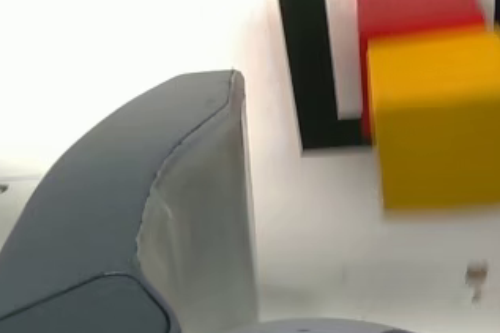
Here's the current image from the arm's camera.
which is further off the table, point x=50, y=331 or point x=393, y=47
Point x=50, y=331.
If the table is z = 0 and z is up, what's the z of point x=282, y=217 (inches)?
~0.0 inches.
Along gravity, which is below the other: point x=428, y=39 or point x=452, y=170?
Point x=428, y=39.
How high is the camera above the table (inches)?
~9.0 inches.
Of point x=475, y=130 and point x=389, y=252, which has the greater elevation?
Point x=475, y=130.
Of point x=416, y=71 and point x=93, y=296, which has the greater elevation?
Point x=93, y=296.
